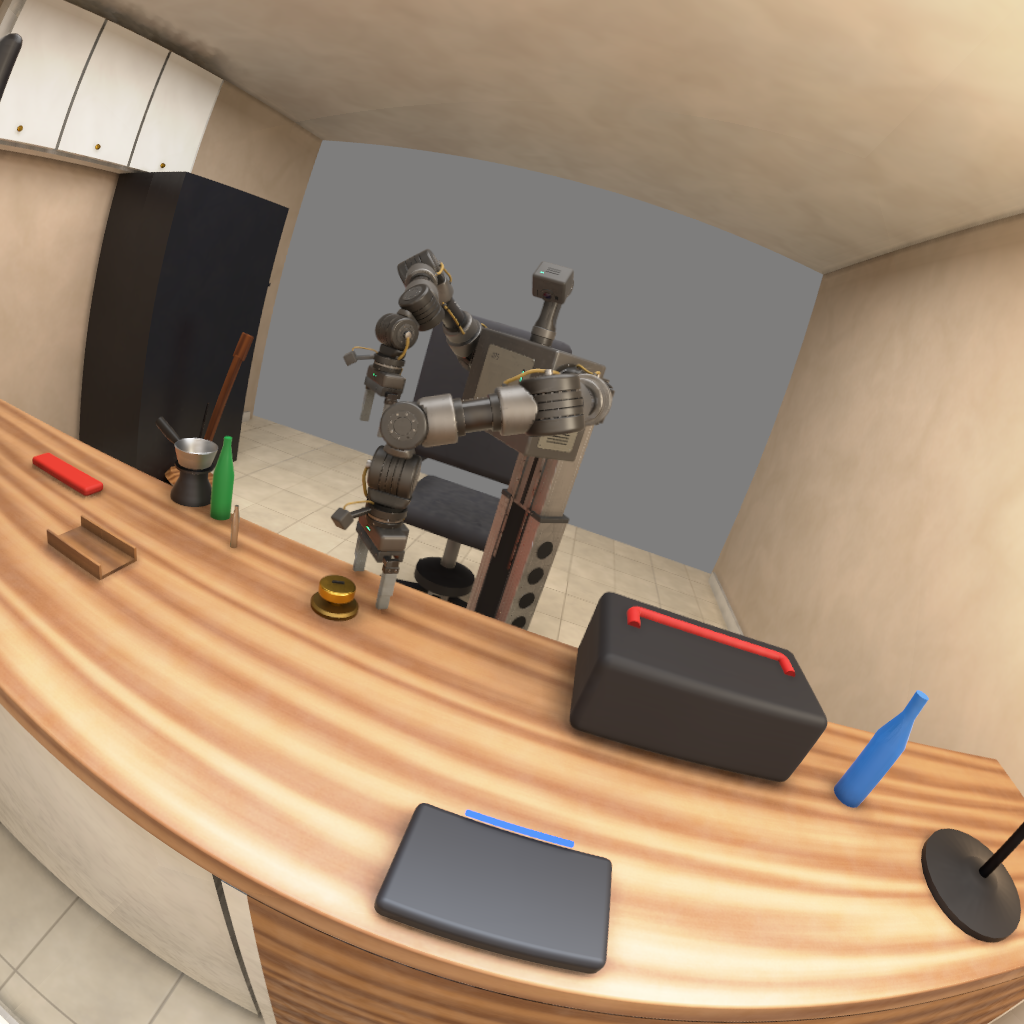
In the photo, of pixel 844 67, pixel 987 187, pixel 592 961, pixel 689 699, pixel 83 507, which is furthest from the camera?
pixel 987 187

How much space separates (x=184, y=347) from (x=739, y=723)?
10.412 ft

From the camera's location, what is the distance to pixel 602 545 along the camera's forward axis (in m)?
4.162

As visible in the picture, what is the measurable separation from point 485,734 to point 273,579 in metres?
0.441

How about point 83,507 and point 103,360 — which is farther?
point 103,360

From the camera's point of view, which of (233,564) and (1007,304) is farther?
(1007,304)

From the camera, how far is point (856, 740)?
2.715ft

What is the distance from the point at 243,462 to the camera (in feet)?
11.488

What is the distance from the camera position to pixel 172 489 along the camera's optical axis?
36.62 inches

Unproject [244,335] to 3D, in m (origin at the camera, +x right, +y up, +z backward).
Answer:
(-1.592, 1.051, -2.713)

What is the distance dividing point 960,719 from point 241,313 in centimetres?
413.1

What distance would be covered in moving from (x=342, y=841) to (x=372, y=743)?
0.149 m

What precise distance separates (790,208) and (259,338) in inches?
168.78

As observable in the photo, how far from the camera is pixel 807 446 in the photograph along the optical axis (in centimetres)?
302.1

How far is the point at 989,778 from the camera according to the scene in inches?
29.47

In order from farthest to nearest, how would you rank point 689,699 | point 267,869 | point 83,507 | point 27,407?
point 27,407, point 83,507, point 689,699, point 267,869

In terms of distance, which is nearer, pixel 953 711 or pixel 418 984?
pixel 418 984

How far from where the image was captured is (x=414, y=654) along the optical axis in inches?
29.90

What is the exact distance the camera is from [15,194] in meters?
1.391

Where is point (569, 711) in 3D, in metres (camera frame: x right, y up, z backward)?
(0.086, -0.297, -0.738)

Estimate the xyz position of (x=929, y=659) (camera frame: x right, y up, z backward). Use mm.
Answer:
(1474, -521, -1383)

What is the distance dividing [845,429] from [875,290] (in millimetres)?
926

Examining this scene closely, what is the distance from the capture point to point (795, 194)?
2.230 metres
